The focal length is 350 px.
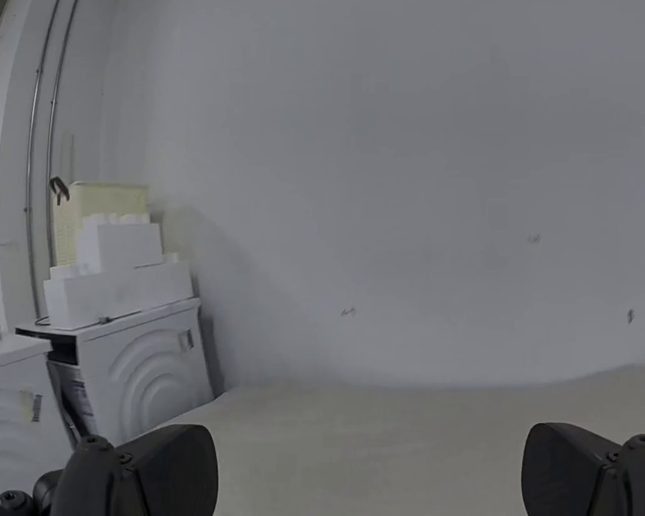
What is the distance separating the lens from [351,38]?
1157 mm

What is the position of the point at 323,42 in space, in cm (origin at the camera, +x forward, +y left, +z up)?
(120.1, 1.9, 82.5)

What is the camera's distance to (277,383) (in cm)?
127.6

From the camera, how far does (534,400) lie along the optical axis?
2.706 feet

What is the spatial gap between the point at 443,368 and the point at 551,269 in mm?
487

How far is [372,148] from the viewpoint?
115.8cm

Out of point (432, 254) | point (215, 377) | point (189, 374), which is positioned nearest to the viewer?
point (432, 254)

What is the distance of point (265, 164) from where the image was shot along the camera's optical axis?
4.371 feet

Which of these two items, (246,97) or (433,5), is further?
(246,97)

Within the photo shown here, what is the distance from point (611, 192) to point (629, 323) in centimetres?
44.1

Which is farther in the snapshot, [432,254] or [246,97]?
[246,97]

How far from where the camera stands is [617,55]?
2.555ft

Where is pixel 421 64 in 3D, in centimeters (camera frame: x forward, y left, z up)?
(106.5, -32.1, 66.9)

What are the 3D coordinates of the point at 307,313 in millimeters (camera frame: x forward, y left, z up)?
(1300, 56, -205)

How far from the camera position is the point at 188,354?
1.274 metres

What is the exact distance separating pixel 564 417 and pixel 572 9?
133.6cm

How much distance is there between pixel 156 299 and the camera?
1.216 m

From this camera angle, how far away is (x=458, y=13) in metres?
0.992

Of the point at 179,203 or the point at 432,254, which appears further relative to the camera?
the point at 179,203

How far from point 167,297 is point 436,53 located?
1306 mm

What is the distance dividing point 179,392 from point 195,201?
0.794 metres

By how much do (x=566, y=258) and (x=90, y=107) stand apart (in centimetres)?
243.7

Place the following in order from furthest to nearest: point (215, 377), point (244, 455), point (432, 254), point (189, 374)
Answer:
point (215, 377) → point (189, 374) → point (432, 254) → point (244, 455)
